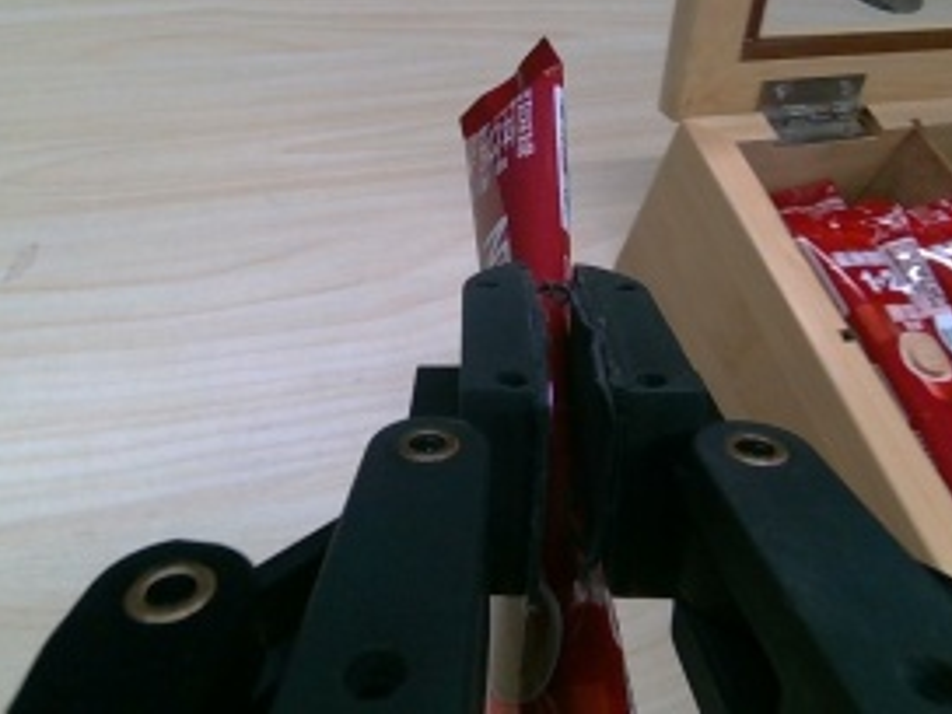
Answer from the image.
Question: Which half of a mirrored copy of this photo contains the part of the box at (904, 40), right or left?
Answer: left

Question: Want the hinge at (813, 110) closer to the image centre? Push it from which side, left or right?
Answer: right

